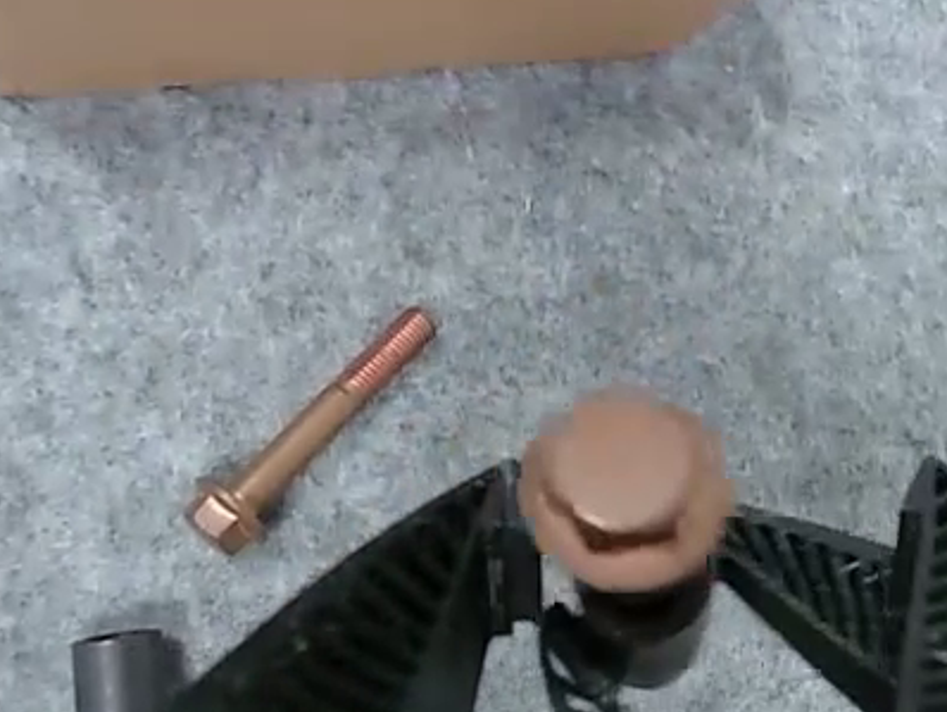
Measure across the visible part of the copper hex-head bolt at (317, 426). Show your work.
Real size ≈ 7.4 cm
Edges: (208, 536), (429, 315)
Size in the image = √((429 − 208)² + (536 − 315)²) = 313 px
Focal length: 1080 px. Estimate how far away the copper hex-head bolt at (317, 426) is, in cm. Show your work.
Distance from the camera = focal length × real size ÷ size in the image = 1080 × 7.4 ÷ 313 = 25.5 cm
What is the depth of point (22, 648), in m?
0.24
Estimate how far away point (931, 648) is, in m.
0.10
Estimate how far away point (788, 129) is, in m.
0.34
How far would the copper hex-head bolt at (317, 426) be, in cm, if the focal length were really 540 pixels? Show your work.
Distance from the camera = focal length × real size ÷ size in the image = 540 × 7.4 ÷ 313 = 12.8 cm
